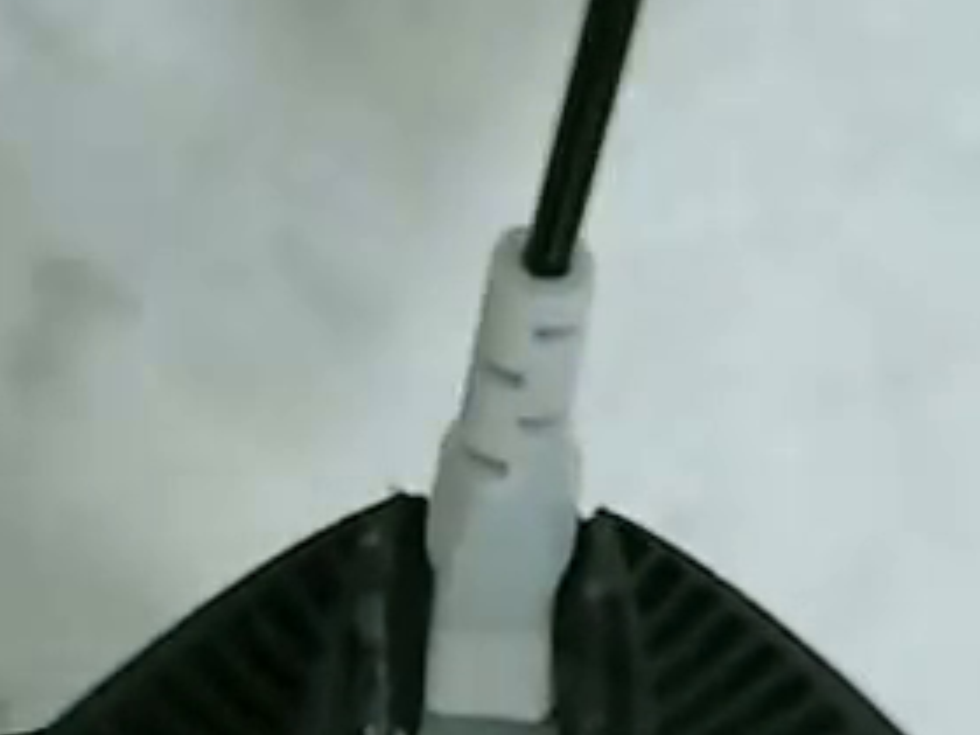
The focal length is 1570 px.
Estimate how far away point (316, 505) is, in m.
0.183
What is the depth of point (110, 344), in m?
0.170
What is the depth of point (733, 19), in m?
0.135
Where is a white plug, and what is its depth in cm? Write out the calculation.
Location: (509, 477)
Edges: (430, 536), (573, 544)
Apparent span = sqrt((573 - 430)^2 + (544 - 536)^2) = 143 px
Physical span: about 1.1 cm
Distance = focal length * physical span / apparent span = 1570 * 1.1 / 143 = 12.1 cm
